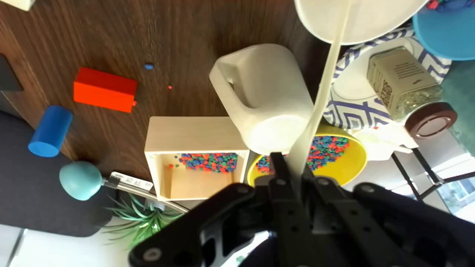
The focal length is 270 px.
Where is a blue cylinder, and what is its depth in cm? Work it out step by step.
Location: (51, 131)
Endpoints: (40, 156), (63, 107)
Size in pixels = √((63 − 40)² + (156 − 107)²) = 54 px
Actual size ≈ 6.8 cm
Depth = focal length × actual size / size in pixels = 270 × 6.8 / 54 = 34.0 cm
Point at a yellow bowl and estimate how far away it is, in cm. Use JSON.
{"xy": [352, 159], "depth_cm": 44.4}
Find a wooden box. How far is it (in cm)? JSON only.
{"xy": [185, 135], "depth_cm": 36.7}
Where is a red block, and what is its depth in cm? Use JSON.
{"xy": [106, 90], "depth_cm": 30.5}
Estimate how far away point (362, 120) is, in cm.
38.2
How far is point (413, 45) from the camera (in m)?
0.327
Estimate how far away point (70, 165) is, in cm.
42.9
